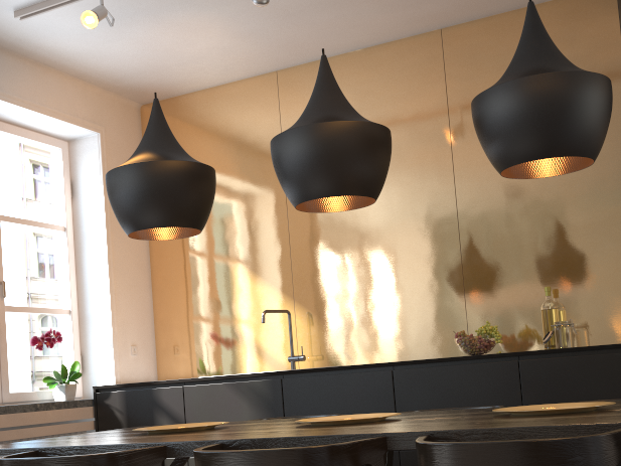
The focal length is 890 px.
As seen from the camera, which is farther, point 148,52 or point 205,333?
point 205,333

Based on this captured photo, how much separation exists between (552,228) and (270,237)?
1.73 m

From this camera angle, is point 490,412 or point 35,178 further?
point 35,178

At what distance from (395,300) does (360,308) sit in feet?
0.72

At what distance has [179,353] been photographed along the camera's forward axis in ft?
19.1

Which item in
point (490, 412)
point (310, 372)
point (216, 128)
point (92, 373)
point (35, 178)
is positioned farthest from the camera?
point (35, 178)

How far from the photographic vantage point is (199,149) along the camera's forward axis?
233 inches

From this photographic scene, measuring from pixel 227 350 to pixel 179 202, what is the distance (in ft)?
8.63

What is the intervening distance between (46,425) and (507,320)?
2705 mm

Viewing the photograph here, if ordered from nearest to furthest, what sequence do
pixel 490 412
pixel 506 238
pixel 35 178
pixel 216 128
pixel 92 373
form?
pixel 490 412 → pixel 506 238 → pixel 92 373 → pixel 216 128 → pixel 35 178

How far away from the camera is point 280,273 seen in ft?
18.3

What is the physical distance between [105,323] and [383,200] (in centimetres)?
189

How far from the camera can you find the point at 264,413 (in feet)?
15.5

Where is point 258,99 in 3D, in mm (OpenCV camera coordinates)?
(-337, -847, 5781)

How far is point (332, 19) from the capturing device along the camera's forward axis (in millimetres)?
5034

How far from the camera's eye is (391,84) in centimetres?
540

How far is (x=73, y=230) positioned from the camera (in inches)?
225

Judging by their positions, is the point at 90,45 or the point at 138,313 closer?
the point at 90,45

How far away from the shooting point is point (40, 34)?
192 inches

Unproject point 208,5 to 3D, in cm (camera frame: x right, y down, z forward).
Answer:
(-53, -117, 471)

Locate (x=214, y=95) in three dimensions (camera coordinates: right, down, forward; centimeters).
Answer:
(-63, -90, 593)

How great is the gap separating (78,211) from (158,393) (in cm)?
140

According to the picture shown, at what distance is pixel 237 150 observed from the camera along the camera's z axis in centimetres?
581
